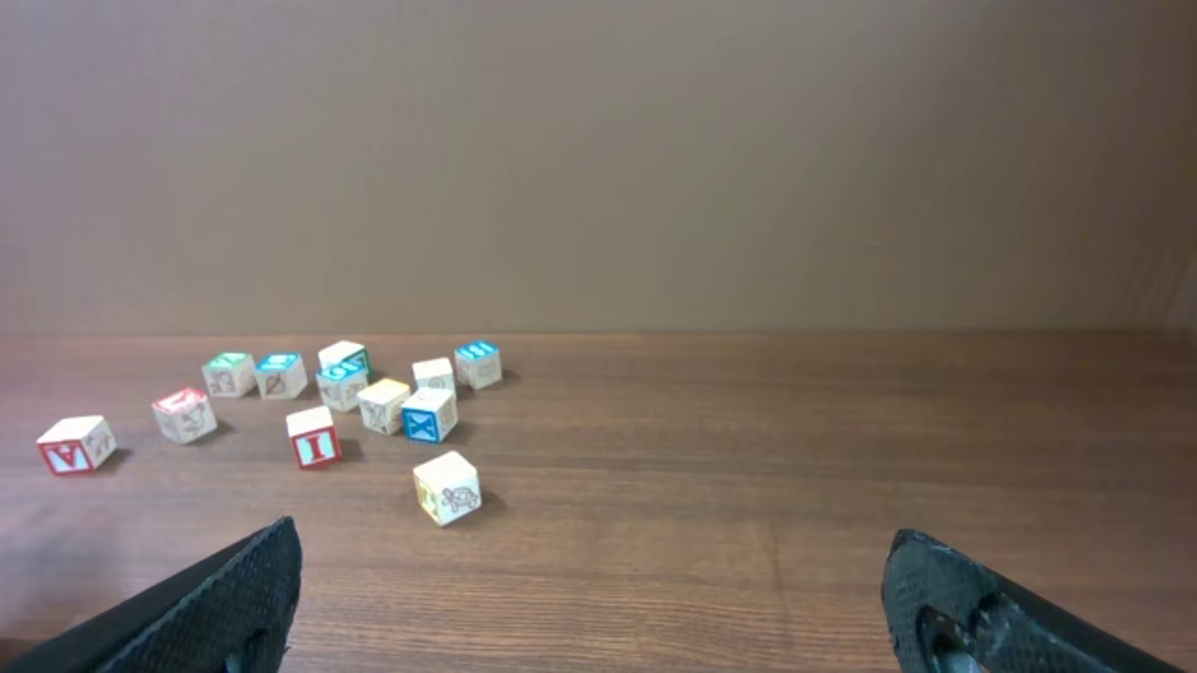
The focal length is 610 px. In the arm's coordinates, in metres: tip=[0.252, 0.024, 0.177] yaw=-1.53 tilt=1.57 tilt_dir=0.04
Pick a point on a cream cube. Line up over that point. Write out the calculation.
Cream cube: at (384, 399)
Where the gripper would land: below the picture
Error right in the picture ≈ -0.167 m
Error up in the picture ≈ 0.333 m
Picture right, in the arm's axes = (cos(yaw), sin(yaw)) = (cos(-1.53), sin(-1.53)) = (0.041, -0.999)
Picture up, in the arm's axes = (-sin(yaw), cos(yaw)) = (0.999, 0.041)
Move = error right × picture right + error up × picture up = -0.167 × (0.041, -0.999) + 0.333 × (0.999, 0.041) = (0.326, 0.180) m
New position = tip + move = (0.252, 0.024) + (0.326, 0.180) = (0.578, 0.204) m
Length of the move = √(0.326² + 0.180²) = 0.372 m
Lined up to begin with (within 0.02 m)? 0.372 ≥ 0.02, so no
